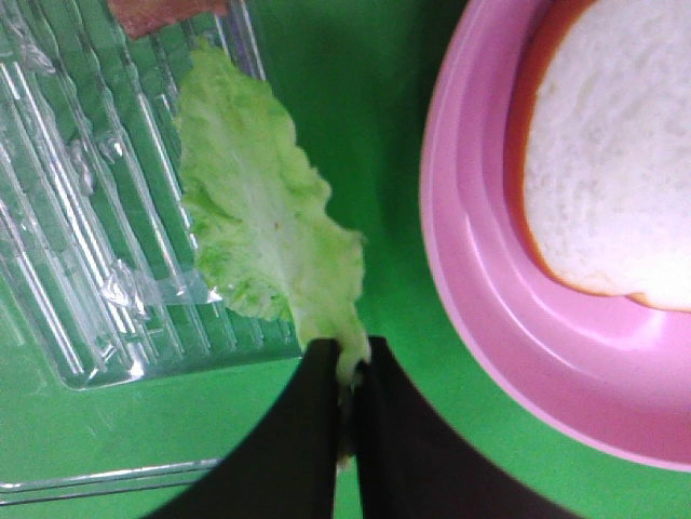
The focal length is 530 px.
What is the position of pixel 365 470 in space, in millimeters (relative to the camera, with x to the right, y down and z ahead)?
(4, 47, 108)

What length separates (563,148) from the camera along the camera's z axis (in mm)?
148

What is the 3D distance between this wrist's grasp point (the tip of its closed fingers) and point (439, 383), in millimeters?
100

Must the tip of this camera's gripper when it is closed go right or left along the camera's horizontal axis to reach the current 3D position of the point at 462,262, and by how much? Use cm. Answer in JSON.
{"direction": "right", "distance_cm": 3.7}

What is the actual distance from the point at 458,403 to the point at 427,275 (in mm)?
59

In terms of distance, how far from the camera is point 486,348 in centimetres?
16.8

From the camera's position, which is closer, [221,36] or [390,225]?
[221,36]

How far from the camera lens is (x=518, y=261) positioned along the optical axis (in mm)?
174

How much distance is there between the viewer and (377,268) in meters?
0.191

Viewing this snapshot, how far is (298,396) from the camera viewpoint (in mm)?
90

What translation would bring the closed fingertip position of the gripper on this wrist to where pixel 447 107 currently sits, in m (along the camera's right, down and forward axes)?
(0.027, -0.065, 0.018)

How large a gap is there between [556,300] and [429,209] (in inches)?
2.64

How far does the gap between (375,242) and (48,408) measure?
0.515 feet

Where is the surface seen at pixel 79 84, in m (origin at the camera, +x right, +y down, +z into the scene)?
(-0.084, -0.048, 0.171)

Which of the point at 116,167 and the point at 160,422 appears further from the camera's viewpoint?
the point at 160,422

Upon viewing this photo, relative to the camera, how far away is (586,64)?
13.9 centimetres

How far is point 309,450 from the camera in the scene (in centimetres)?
7.5

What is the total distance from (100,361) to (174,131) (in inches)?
4.01

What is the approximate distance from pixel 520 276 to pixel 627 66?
70 millimetres

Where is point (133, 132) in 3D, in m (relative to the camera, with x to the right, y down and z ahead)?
(-0.069, -0.034, 0.176)

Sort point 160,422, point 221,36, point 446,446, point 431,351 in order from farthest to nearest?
point 160,422 → point 431,351 → point 221,36 → point 446,446

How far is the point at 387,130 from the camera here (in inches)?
6.71

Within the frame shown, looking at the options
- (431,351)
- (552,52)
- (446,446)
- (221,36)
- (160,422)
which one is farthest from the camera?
(160,422)

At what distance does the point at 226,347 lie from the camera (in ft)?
0.684

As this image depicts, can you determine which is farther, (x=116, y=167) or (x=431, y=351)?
(x=431, y=351)

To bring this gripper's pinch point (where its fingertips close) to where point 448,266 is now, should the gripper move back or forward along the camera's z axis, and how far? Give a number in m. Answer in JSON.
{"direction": "forward", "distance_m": 0.038}

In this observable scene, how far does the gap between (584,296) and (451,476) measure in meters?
0.133
